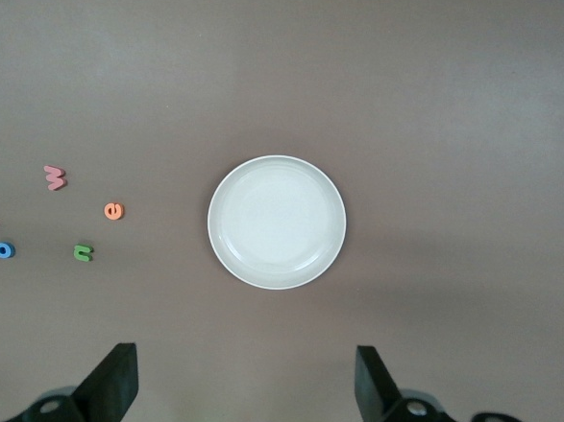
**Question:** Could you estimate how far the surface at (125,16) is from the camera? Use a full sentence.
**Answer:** The surface at (125,16) is at a depth of 49.8 cm.

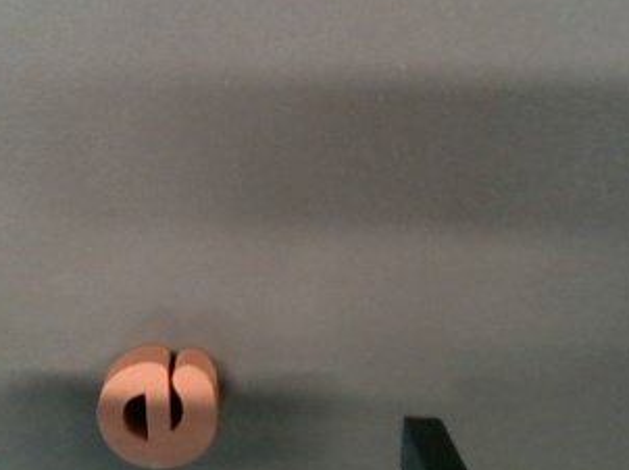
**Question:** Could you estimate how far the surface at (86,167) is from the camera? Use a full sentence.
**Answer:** The surface at (86,167) is at a depth of 16.1 cm.

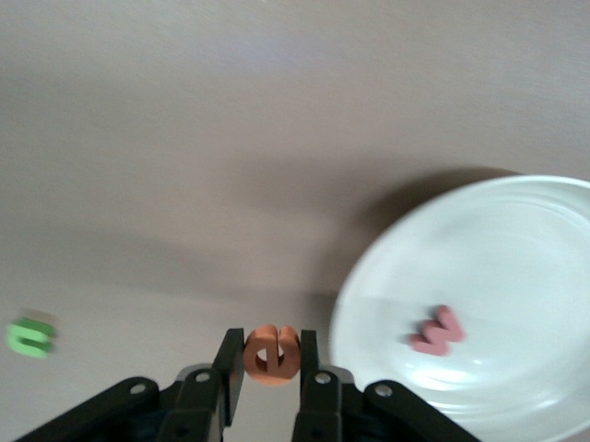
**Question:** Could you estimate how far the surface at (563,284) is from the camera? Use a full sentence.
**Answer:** The surface at (563,284) is at a depth of 22.0 cm.

